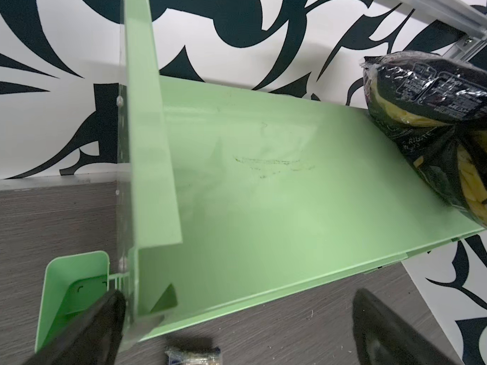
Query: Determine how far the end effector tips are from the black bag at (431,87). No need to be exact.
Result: Estimated at 11 in.
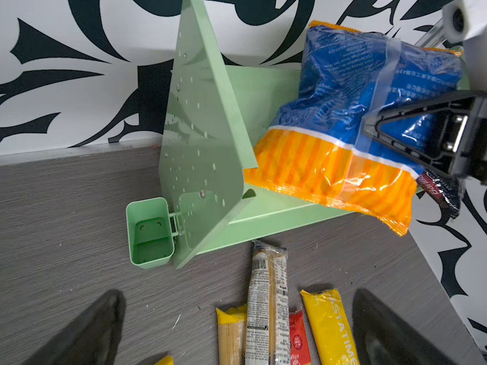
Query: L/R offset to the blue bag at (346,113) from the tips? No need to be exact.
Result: From here, 4 in right.
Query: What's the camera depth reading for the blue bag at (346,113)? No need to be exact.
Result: 9 in or so.
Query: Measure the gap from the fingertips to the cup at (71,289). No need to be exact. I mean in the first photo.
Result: Something like 13 in.
